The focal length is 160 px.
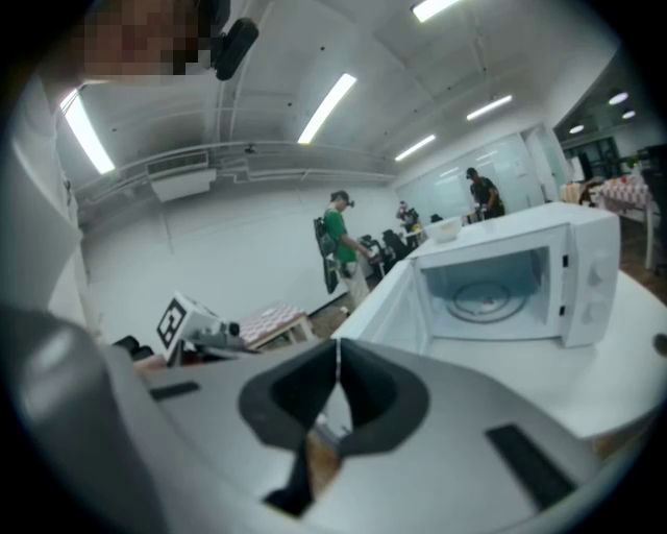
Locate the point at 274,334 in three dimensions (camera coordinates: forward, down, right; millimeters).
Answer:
(1008, 508, -438)

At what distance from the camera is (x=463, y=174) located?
3.52 m

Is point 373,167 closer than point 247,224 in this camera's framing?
No

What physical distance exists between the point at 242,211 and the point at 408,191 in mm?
5233

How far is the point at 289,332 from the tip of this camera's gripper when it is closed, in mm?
2156

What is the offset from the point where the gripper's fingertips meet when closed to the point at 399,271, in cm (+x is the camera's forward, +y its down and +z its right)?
(21.9, -3.3, 14.3)

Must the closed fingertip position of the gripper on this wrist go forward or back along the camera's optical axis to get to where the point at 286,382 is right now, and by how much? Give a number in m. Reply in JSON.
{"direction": "back", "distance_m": 0.049}

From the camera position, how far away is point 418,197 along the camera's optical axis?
4872 millimetres

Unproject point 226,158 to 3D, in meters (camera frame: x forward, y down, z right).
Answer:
(2.041, -1.764, -1.861)

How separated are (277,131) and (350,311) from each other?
12.312 ft

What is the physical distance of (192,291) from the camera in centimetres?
199.2

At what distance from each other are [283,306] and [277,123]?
318.8 cm

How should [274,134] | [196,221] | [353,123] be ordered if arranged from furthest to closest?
[353,123], [274,134], [196,221]

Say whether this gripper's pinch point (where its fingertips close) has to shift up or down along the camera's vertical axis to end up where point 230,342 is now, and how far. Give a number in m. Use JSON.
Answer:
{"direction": "down", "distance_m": 0.051}

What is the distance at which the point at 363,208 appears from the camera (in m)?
4.41

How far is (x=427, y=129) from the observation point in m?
3.59

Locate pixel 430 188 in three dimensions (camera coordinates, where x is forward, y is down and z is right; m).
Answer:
(4.434, -2.434, 3.096)

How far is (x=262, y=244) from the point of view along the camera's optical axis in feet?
9.09

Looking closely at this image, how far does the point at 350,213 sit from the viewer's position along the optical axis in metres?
4.10

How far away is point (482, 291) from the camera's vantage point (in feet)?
1.31

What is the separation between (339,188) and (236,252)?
119.37 inches

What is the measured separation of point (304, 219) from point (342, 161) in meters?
2.23

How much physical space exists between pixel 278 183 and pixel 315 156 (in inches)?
49.26

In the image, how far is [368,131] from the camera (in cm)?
353.1

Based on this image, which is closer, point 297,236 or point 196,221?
point 196,221

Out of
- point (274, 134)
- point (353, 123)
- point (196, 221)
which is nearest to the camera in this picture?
point (196, 221)

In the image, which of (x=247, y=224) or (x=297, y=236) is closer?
(x=247, y=224)
